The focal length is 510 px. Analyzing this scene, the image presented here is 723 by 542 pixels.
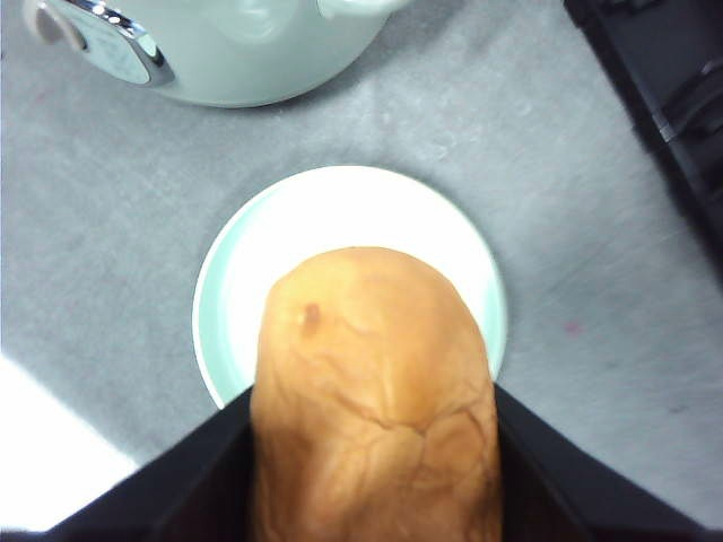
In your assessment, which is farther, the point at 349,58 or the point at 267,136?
the point at 267,136

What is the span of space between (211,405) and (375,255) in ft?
0.894

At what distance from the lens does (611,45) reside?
37.9 centimetres

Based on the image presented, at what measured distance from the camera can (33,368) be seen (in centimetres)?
33.7

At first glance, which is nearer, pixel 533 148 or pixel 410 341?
pixel 410 341

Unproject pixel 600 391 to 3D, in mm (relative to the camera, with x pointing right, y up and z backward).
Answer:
(159, -84, -356)

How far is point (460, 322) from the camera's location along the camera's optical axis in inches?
3.94

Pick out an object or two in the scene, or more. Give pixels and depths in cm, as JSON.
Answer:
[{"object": "orange-brown potato", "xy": [373, 394], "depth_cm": 8.5}, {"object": "green plate", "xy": [243, 264], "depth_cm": 34.1}]

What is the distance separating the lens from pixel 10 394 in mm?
334

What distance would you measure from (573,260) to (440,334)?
12.08 inches

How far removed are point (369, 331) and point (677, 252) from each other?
14.25 inches

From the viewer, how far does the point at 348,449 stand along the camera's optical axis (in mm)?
82

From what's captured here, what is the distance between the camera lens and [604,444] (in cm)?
35.0

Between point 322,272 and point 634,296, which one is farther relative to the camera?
point 634,296

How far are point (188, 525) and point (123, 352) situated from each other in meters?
0.303

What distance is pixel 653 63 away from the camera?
38.4cm

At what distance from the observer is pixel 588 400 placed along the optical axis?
0.354 metres

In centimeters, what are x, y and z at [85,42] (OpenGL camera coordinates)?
(-16.1, 12.8, -28.9)
